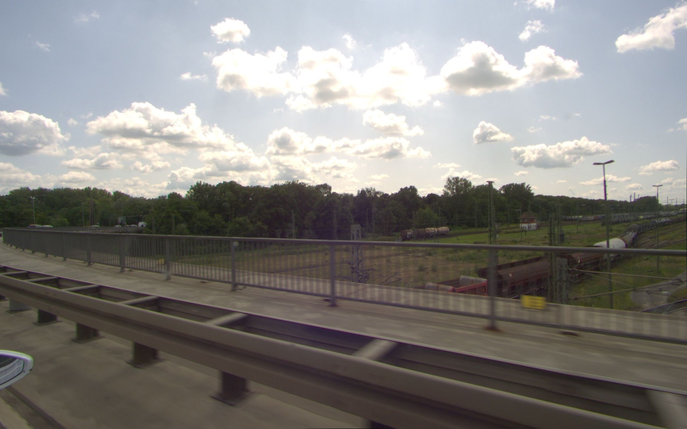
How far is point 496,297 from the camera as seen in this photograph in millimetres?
35190

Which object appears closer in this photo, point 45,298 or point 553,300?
point 45,298

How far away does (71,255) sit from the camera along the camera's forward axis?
470 inches

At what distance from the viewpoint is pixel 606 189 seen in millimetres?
22430

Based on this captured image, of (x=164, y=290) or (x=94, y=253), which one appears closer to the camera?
(x=164, y=290)

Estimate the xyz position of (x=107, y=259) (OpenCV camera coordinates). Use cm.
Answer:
(-677, 105, 1007)

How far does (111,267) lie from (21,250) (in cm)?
1063

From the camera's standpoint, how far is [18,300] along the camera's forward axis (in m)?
4.65

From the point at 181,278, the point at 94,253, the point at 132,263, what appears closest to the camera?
the point at 181,278

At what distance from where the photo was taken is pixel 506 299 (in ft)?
117

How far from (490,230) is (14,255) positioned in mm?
53585

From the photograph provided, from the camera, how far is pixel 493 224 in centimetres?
5372

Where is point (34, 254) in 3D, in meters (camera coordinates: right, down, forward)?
(-12.69, 1.30, 14.40)

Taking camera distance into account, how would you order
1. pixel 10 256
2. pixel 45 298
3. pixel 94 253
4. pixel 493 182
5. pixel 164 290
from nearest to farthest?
pixel 45 298
pixel 164 290
pixel 94 253
pixel 10 256
pixel 493 182

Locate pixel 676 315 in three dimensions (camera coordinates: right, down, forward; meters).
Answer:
(30.37, 8.31, 32.08)

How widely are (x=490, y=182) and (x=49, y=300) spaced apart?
185 ft

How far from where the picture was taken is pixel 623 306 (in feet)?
116

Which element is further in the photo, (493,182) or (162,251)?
(493,182)

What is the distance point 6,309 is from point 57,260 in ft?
25.4

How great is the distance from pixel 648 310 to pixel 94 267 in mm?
44424

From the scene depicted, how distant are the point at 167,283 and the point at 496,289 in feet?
109

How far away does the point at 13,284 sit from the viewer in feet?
15.5

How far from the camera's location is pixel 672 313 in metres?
32.8
